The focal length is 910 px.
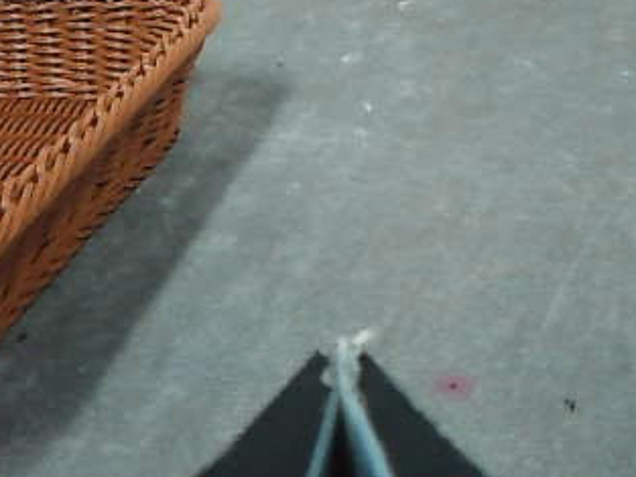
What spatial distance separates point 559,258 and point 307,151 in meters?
0.138

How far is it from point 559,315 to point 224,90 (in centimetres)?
24.5

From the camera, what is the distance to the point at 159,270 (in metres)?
0.362

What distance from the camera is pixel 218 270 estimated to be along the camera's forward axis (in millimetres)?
358

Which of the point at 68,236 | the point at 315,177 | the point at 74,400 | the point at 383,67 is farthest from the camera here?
the point at 383,67

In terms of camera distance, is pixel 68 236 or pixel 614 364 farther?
pixel 68 236

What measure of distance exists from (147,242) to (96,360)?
0.230ft

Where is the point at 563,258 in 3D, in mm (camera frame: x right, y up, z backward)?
(92, -8, -341)

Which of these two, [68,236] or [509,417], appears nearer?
[509,417]

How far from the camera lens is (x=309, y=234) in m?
0.371

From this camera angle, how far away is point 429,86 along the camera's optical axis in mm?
469

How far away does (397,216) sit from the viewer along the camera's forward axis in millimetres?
375

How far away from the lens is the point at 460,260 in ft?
1.138

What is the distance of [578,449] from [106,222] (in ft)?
0.718

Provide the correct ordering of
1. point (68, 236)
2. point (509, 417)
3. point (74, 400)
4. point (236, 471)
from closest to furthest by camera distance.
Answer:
point (236, 471)
point (509, 417)
point (74, 400)
point (68, 236)

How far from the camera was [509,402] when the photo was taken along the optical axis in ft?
0.939

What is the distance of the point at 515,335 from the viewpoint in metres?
0.310

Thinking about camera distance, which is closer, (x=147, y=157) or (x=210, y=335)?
(x=210, y=335)

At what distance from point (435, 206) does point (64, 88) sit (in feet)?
0.698

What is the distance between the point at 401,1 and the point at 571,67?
0.465ft

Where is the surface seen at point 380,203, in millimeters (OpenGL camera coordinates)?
(27, 15, -384)

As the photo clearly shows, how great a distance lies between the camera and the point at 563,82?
45.8 centimetres

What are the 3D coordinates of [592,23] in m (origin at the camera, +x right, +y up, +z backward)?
(0.156, 0.123, -0.511)
